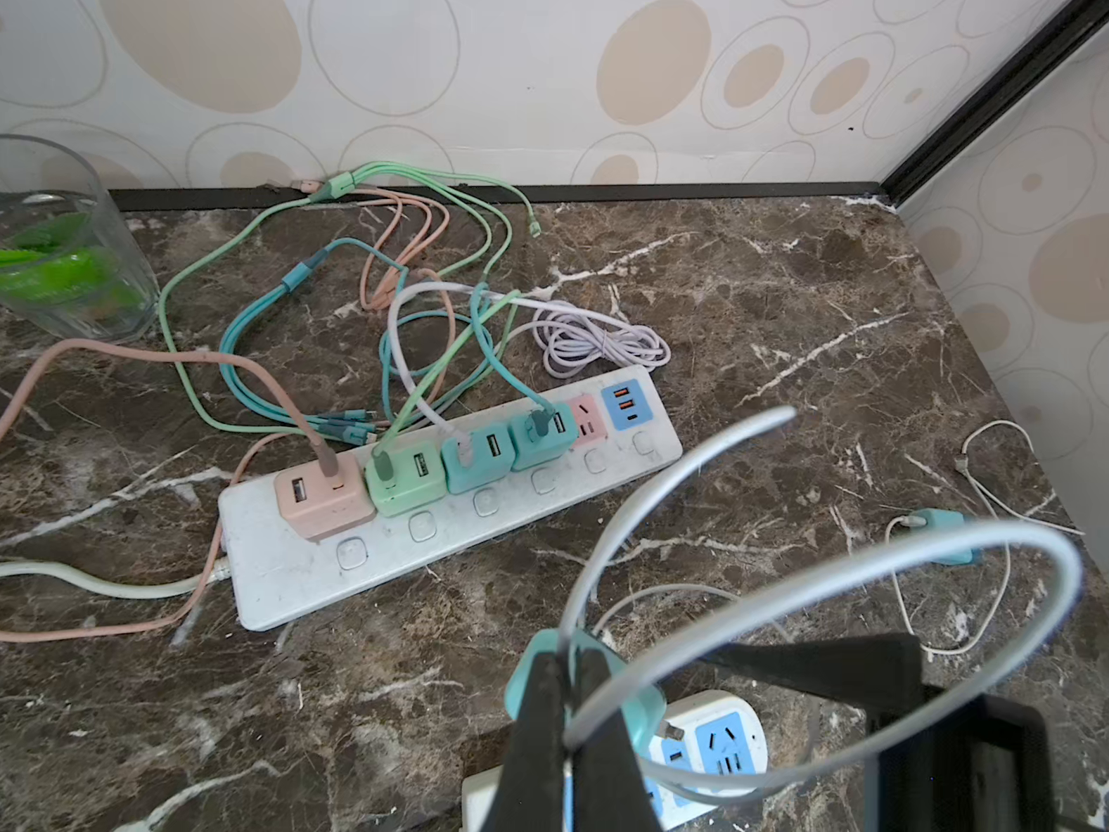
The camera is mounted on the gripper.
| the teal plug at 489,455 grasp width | 4.0 centimetres |
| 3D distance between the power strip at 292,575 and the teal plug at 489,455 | 12.7 centimetres |
